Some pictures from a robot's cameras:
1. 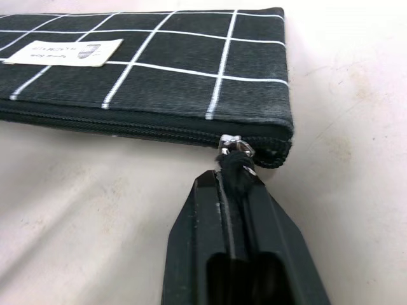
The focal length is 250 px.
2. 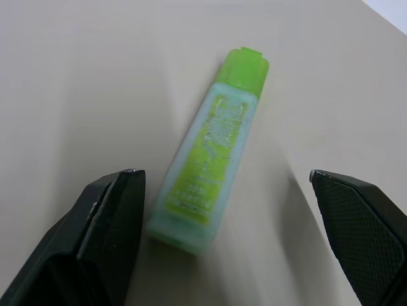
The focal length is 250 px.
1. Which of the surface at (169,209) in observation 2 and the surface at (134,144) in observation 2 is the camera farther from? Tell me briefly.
The surface at (134,144) in observation 2, by depth.
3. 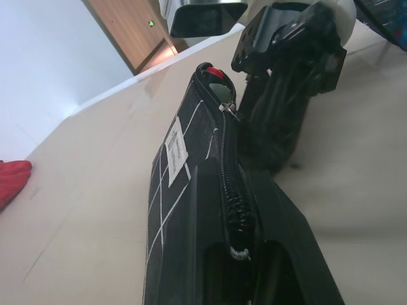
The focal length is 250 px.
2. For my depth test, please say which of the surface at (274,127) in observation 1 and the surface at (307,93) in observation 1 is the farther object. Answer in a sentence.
The surface at (307,93) in observation 1 lies farther out.
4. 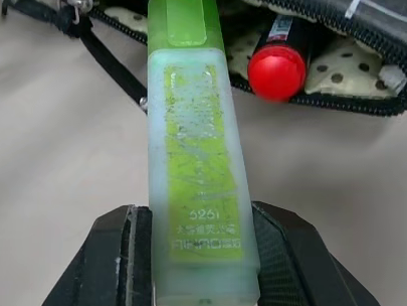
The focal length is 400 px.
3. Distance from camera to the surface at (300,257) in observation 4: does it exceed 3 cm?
yep
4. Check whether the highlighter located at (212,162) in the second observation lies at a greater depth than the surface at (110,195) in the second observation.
yep
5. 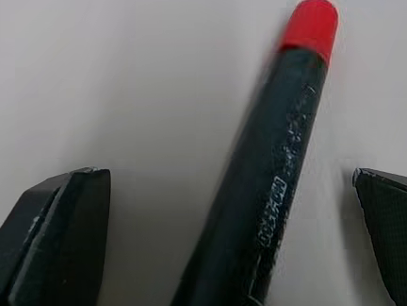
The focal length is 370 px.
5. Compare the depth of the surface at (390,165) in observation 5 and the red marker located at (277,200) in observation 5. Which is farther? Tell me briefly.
The surface at (390,165) in observation 5, by depth.
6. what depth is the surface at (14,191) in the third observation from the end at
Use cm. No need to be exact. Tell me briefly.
Roughly 47 cm.
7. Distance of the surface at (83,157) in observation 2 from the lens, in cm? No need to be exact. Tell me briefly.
Maybe 10 cm.
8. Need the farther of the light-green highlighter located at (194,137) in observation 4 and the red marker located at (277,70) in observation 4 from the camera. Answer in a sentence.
The more distant is the red marker.
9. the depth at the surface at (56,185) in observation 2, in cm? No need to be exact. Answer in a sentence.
Its depth is about 10 cm.
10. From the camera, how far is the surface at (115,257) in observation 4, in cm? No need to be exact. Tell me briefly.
Close to 7 cm.
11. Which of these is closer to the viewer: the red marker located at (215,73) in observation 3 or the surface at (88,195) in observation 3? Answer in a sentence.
The red marker located at (215,73) in observation 3 is nearer.
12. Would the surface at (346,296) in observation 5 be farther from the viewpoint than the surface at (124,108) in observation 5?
nope
